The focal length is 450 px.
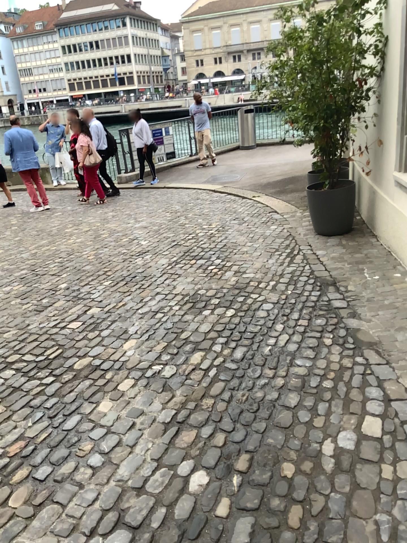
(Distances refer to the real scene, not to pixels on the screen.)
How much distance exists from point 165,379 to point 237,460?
0.79 metres

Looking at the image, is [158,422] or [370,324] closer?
[158,422]

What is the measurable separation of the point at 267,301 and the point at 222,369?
1.02m

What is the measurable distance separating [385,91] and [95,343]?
3403mm

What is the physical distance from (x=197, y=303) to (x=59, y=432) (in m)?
1.64

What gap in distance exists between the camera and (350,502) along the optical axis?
1.77m

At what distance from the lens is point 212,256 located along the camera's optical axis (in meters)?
4.73

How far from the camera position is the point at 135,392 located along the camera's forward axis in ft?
8.48

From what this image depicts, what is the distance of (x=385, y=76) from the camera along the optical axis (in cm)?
410

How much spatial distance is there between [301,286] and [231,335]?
0.99 metres

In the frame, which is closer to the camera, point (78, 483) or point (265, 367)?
point (78, 483)

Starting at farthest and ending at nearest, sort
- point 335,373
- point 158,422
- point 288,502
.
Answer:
point 335,373, point 158,422, point 288,502

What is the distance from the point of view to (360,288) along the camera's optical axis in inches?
144

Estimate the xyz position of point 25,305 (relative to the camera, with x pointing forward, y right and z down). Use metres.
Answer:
(3.96, -1.56, 0.35)

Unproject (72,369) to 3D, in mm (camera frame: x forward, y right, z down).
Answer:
(2881, -838, 665)

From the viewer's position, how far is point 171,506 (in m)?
1.83

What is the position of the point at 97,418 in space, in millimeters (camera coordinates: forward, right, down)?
(2391, -560, 811)

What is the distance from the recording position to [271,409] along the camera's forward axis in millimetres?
2342

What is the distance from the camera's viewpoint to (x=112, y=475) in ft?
6.58

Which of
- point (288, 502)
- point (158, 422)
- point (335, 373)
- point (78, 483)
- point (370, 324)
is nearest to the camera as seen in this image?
point (288, 502)

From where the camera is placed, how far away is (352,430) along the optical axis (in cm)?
214

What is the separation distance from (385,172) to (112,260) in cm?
295

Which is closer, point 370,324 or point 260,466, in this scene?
point 260,466
